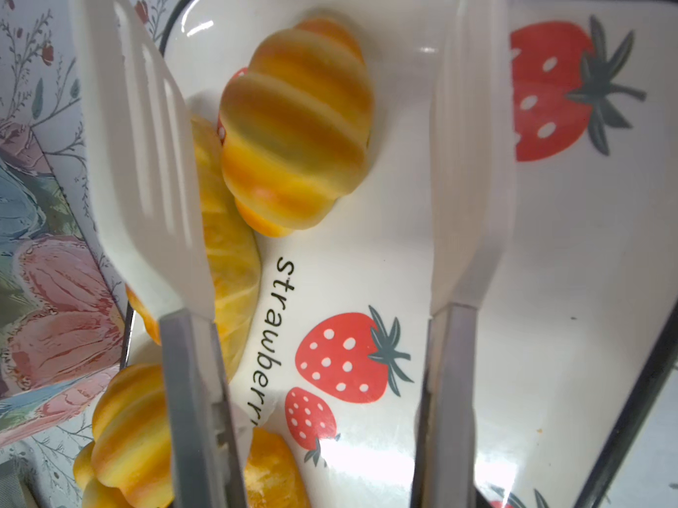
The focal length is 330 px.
To center on the striped golden croissant @ (296, 109), the arm must translate left.
Judging by the wrist camera, the tool tip reaches alignment with the striped golden croissant @ (296, 109) by moving up.
Counting only the direction the gripper points, the striped golden croissant @ (296, 109) is ahead of the jaw tips by 0.08 m.
